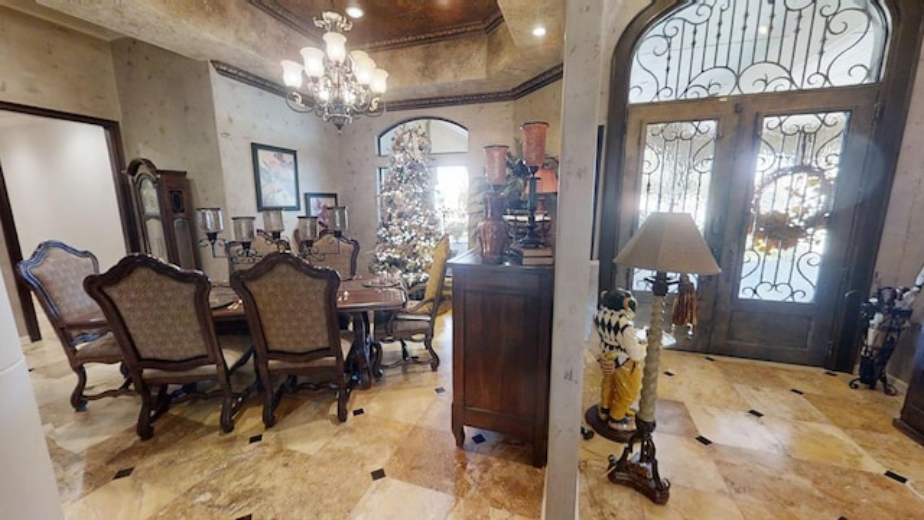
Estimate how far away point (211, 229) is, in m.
2.658
